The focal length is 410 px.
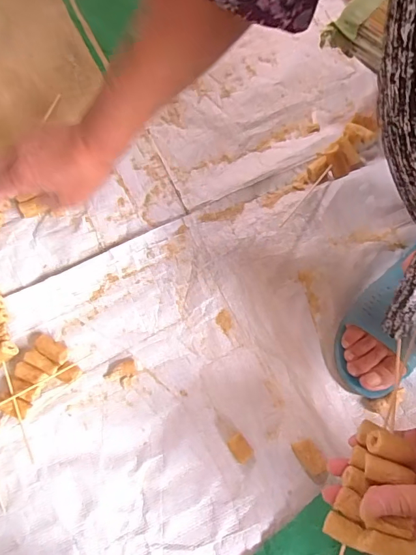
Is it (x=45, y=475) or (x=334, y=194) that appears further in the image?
(x=334, y=194)

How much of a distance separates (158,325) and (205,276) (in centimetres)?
8.2

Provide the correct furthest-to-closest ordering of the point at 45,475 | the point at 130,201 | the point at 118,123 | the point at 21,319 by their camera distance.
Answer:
the point at 130,201
the point at 21,319
the point at 45,475
the point at 118,123

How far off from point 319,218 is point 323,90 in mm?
211

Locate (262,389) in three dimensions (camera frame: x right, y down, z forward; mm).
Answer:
(62, 127, 453)

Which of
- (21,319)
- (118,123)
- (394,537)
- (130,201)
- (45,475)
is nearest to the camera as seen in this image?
(394,537)

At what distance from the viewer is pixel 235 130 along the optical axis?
583mm

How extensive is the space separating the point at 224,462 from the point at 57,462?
0.593 feet

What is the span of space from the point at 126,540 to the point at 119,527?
14mm

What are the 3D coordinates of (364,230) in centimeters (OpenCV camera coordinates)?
(19.6, -5.8, 51.1)

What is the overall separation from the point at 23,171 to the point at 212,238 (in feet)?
0.709

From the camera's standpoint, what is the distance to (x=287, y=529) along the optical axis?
39.3 centimetres

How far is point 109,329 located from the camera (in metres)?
0.483

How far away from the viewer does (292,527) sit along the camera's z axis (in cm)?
39.4

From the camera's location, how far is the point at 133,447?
43.5cm

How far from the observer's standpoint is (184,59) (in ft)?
1.139

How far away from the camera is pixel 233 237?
0.506 m

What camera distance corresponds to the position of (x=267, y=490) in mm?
412

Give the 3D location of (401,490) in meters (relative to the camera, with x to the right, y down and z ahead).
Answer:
(0.145, 0.160, 0.288)

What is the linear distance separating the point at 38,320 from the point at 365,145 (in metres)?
0.472

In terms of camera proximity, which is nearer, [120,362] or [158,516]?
[158,516]

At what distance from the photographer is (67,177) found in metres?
0.415

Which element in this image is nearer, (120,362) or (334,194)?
(120,362)
